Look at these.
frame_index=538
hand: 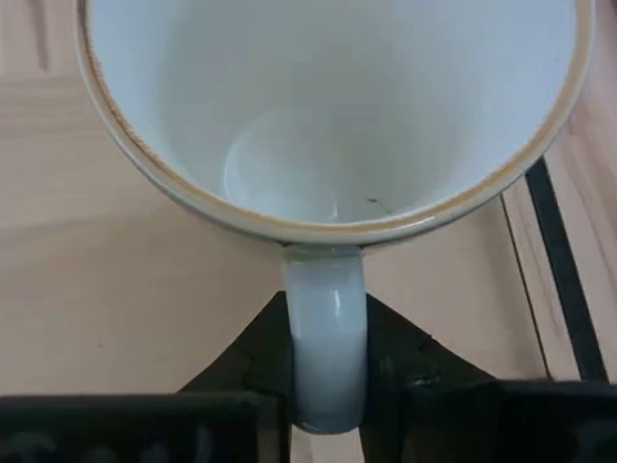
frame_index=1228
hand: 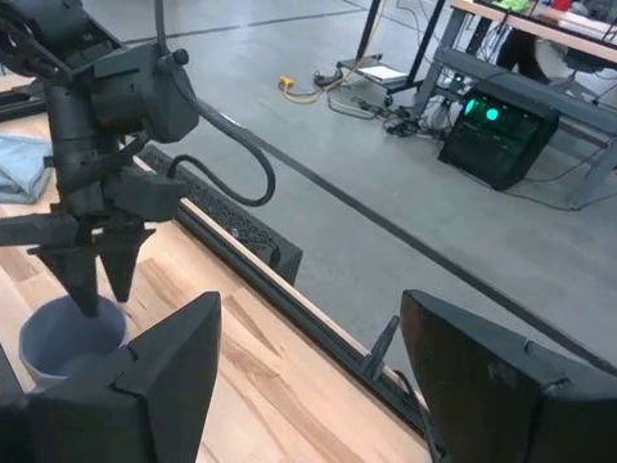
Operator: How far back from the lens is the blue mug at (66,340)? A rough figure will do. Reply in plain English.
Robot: Approximately 383 millimetres.
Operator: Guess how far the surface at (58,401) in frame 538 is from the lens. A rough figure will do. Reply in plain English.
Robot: Its depth is about 33 millimetres.
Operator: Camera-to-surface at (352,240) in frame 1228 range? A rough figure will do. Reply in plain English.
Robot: Roughly 1967 millimetres from the viewpoint.
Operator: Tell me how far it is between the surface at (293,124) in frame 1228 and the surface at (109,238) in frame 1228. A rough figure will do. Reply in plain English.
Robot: I get 2391 millimetres.
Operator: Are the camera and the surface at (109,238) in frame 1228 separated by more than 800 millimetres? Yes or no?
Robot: No.
